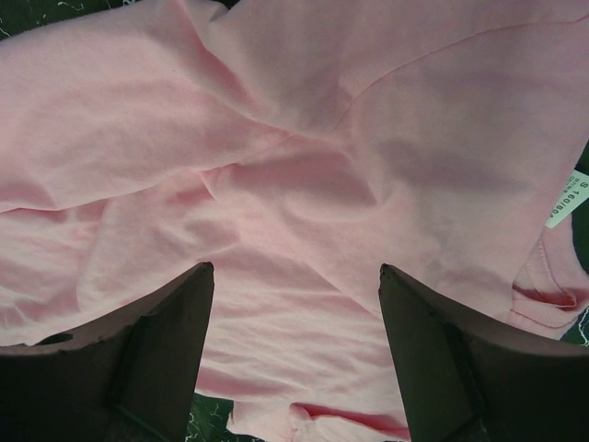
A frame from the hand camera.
the white label left or right of hand:
Right
range to the pink cloth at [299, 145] from gripper tips:
72 millimeters
forward reach from the gripper tips to the white label:
42 millimeters
